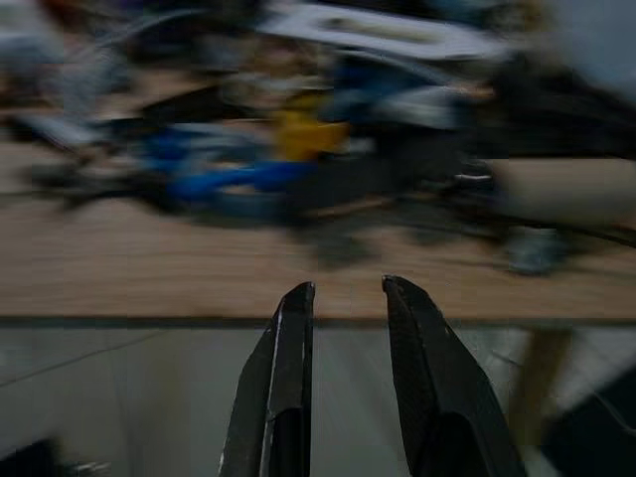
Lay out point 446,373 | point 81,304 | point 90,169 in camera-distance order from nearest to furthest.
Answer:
point 446,373 < point 81,304 < point 90,169

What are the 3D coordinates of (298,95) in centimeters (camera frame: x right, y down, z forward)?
(-1.1, -8.1, 24.1)

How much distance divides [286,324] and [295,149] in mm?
151

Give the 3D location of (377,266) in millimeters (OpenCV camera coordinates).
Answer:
(26, 14, 178)

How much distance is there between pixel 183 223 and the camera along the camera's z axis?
7.38 inches

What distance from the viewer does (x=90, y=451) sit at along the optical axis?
2.689ft

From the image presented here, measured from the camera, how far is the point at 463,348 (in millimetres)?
78

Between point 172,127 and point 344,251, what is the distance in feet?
0.415

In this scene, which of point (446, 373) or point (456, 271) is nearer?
point (446, 373)

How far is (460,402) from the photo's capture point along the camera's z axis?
68 millimetres

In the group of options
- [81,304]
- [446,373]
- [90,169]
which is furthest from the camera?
[90,169]

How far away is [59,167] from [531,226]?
0.779 feet

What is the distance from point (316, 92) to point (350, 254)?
10.9 centimetres

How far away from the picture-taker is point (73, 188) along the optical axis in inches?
7.93

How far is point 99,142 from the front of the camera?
0.228 metres

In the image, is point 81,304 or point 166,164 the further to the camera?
point 166,164

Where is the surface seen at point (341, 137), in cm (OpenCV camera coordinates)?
(1.3, -5.1, 21.9)

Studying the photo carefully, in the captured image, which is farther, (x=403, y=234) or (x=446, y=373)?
(x=403, y=234)

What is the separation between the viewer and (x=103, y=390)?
914 millimetres

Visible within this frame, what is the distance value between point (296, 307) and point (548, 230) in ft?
0.506

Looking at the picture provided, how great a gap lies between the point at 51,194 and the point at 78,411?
2.860 feet

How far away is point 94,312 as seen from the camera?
0.150 metres

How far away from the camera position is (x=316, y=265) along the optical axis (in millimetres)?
176
